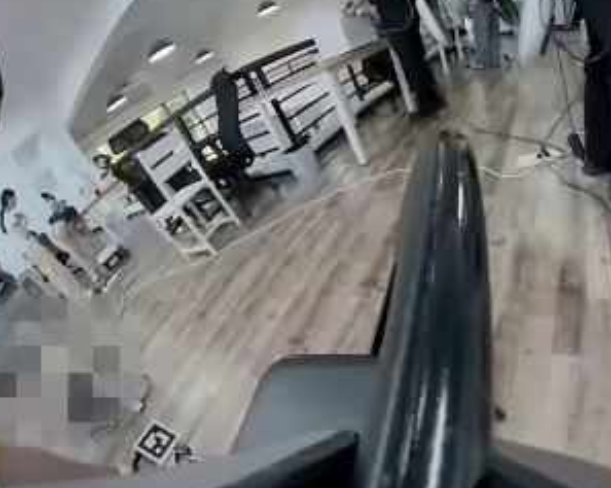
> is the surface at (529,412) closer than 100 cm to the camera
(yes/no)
yes
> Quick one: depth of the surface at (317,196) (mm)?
2341
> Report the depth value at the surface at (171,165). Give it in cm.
224.9
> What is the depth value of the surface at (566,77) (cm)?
224.5
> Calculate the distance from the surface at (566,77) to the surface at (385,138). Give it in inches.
81.0
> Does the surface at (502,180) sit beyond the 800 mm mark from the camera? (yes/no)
yes
